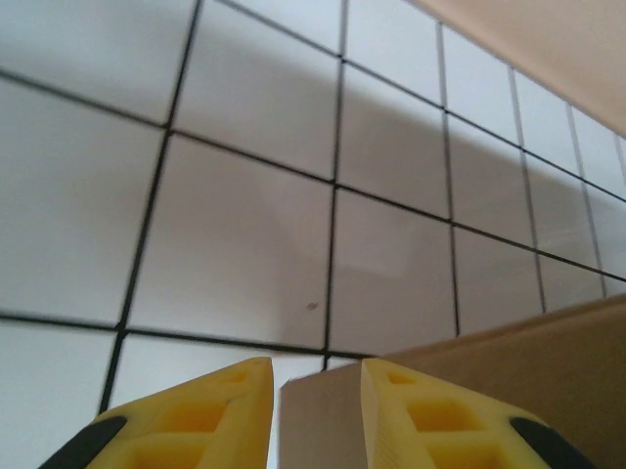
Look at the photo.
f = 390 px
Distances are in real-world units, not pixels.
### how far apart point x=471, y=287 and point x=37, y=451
~255 mm

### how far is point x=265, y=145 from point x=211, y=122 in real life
~32 mm

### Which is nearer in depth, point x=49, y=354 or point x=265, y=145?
point x=49, y=354

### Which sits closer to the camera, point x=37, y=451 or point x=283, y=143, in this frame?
point x=37, y=451

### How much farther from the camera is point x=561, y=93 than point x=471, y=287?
~162 mm

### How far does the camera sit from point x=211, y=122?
~209 mm

